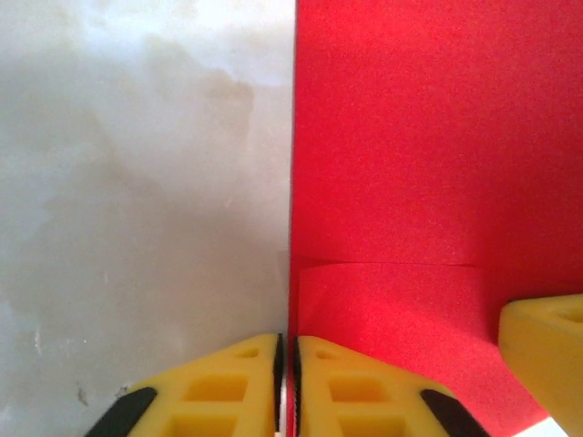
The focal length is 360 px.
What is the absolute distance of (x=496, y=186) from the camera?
0.09 metres

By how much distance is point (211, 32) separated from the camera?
72 millimetres

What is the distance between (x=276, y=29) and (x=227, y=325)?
69mm

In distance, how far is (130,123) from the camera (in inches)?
2.84

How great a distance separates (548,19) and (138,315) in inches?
4.50

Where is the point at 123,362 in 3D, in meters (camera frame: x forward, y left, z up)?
(0.084, 0.038, -0.033)

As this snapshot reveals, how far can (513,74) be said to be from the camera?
81 millimetres

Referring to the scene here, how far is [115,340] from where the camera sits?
0.08 m

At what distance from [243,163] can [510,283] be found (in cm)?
7.5

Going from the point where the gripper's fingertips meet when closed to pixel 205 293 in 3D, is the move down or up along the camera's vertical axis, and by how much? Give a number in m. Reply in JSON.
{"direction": "up", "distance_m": 0.017}

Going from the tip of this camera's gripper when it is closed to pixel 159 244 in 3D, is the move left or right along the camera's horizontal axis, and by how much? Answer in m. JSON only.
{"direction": "left", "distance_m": 0.029}

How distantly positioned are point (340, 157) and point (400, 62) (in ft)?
0.08

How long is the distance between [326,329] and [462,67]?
0.228 ft

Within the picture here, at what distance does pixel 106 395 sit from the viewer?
3.33 inches

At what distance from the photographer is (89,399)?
0.08 m

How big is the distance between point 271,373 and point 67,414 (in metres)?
0.05

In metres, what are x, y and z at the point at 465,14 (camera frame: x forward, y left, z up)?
(0.077, -0.039, 0.045)

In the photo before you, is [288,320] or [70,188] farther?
[288,320]

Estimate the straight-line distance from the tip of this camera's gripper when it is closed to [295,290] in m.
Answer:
0.02

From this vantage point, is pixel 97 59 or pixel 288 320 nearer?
pixel 97 59

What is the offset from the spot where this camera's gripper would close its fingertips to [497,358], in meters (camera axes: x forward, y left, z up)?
(0.002, -0.057, -0.003)

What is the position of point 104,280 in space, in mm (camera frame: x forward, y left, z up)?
(78, 40, -13)

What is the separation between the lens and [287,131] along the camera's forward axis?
0.266ft

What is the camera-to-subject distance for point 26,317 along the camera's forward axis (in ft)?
0.25
